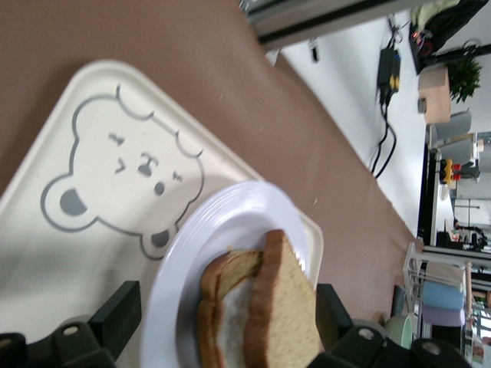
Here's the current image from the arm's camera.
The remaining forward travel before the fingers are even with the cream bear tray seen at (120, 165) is 47 millimetres.
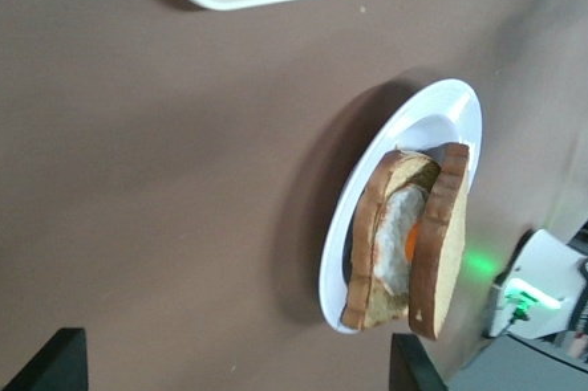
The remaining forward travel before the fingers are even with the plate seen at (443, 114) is 246 millimetres.
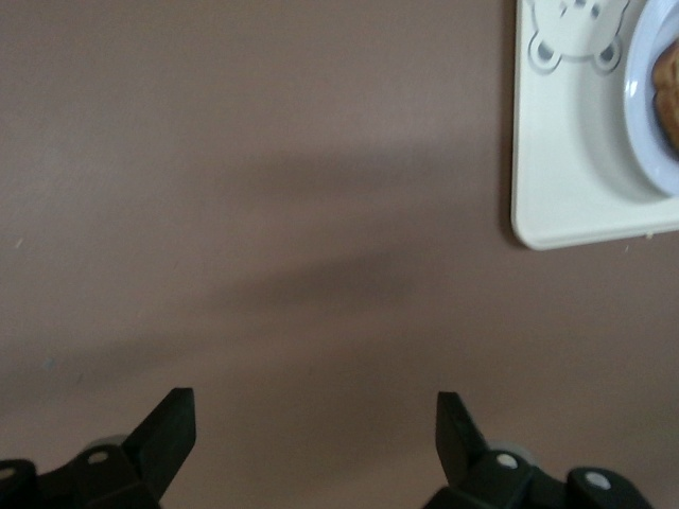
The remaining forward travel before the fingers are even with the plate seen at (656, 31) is 212 millimetres.
